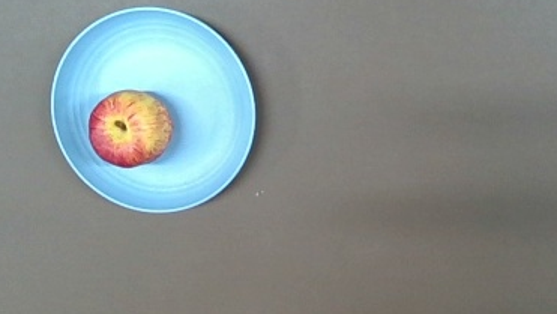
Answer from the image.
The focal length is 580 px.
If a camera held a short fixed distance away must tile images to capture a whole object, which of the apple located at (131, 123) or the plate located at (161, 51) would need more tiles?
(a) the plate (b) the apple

a

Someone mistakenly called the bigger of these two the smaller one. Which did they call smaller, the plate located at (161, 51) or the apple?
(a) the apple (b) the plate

b

